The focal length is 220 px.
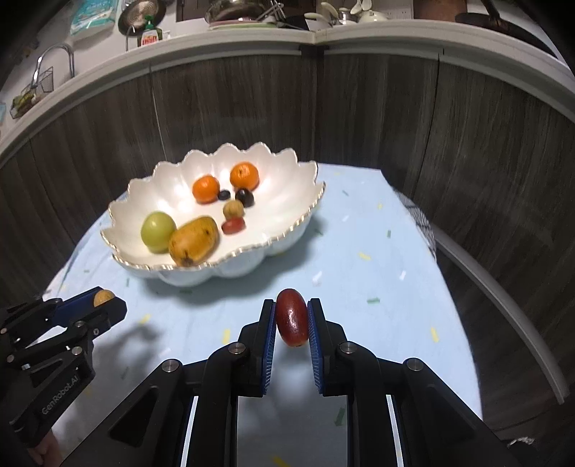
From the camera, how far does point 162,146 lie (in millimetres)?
449

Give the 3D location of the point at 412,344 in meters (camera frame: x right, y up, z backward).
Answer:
(0.108, -0.086, -0.163)

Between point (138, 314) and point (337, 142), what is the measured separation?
1.917 feet

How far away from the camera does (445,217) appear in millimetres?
335

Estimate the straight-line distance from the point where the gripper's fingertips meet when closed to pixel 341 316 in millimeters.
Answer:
82

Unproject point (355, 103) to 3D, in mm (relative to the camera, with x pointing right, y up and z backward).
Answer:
(152, 339, -427)

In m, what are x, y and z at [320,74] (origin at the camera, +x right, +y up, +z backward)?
(0.083, 0.487, -0.478)

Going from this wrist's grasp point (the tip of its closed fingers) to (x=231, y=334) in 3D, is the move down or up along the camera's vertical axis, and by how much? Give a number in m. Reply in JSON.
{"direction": "down", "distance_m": 0.041}

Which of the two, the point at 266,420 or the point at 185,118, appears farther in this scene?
the point at 185,118

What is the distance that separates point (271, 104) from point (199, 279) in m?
0.534

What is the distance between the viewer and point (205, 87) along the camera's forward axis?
405mm

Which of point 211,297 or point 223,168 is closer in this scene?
point 211,297

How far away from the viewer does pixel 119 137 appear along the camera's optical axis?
37.0cm

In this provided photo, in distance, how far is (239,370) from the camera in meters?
0.066

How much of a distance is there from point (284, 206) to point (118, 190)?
488 millimetres

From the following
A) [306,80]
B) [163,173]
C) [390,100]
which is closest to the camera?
[163,173]

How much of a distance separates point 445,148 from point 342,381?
394 mm

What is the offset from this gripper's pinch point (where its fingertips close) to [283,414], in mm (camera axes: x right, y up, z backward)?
(-6, -87, -1)

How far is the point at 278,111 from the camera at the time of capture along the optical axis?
53.4cm

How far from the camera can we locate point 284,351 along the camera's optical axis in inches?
6.70

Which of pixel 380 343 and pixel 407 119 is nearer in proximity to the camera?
pixel 380 343

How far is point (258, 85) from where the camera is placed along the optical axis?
0.460 m

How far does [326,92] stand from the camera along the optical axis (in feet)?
1.625

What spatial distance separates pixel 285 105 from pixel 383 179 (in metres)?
0.363

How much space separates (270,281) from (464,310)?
15.69 inches

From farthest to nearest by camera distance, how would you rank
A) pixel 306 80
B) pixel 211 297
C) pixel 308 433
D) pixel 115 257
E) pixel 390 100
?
pixel 306 80
pixel 390 100
pixel 211 297
pixel 115 257
pixel 308 433

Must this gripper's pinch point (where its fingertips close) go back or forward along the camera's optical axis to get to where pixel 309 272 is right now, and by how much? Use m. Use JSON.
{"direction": "forward", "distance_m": 0.104}
